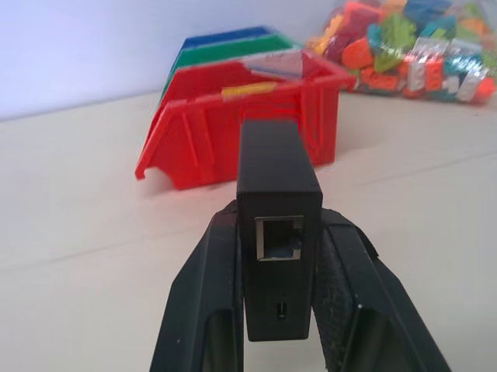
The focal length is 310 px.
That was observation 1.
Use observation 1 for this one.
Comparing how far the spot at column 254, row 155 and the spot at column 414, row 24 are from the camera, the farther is the spot at column 414, row 24.
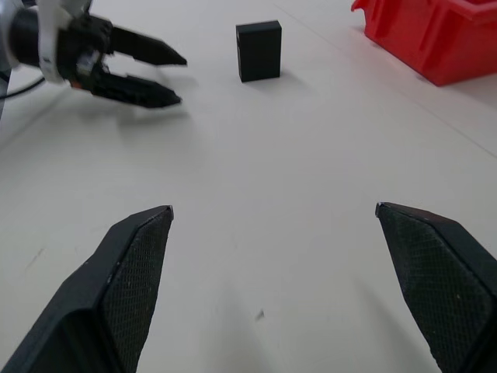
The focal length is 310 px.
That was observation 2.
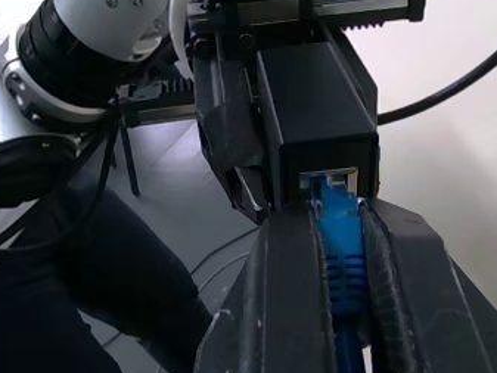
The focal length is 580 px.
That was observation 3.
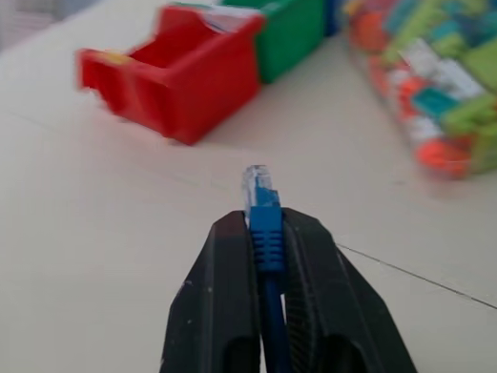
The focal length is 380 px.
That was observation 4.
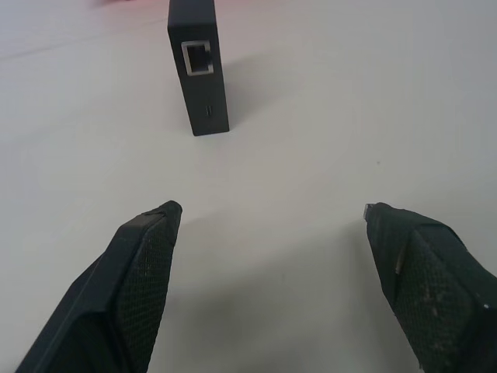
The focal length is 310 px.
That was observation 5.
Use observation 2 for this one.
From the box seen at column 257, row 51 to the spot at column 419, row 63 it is one hundred seventy-eight millimetres.
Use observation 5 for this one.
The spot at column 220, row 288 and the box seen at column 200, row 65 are ninety-five millimetres apart.
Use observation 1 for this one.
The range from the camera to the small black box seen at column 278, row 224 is seventy-three millimetres.
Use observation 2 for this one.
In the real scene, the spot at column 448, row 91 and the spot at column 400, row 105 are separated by fifty-seven millimetres, point to point.
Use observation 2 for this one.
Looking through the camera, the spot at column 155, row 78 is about three hundred forty-six millimetres away.
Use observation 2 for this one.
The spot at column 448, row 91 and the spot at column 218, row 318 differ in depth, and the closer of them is the spot at column 218, row 318.
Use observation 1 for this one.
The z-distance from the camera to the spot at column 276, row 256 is seventy-six millimetres.
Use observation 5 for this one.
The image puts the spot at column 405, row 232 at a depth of seventy-five millimetres.
